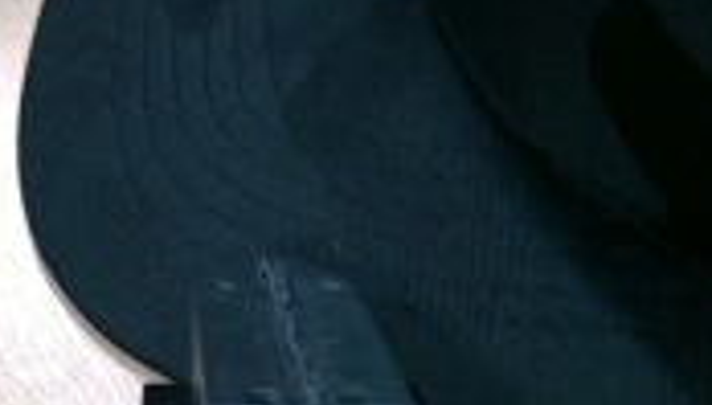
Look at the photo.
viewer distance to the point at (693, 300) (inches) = 4
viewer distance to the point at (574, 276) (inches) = 4
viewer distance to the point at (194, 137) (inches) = 5
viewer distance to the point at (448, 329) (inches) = 4
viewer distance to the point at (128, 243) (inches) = 5
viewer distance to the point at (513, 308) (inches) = 4
